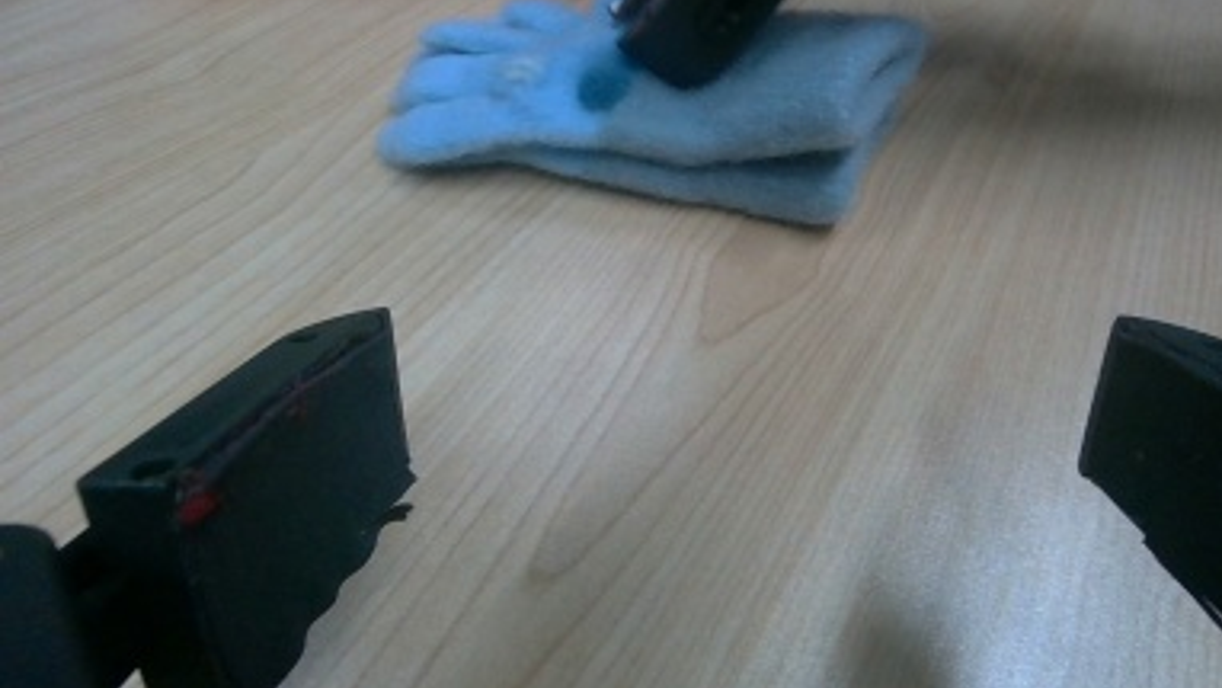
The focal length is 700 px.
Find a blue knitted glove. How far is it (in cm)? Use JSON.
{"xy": [526, 94], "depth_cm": 17.2}
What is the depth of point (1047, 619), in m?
0.11
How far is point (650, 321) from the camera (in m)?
0.15
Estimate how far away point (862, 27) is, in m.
0.17
